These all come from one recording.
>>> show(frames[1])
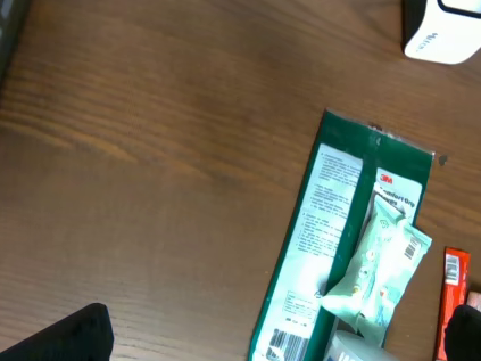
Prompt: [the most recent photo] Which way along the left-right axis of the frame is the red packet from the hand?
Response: Right.

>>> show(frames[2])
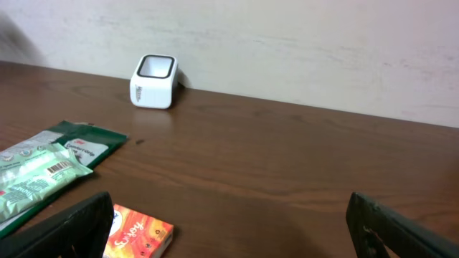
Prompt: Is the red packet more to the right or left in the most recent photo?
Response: Left.

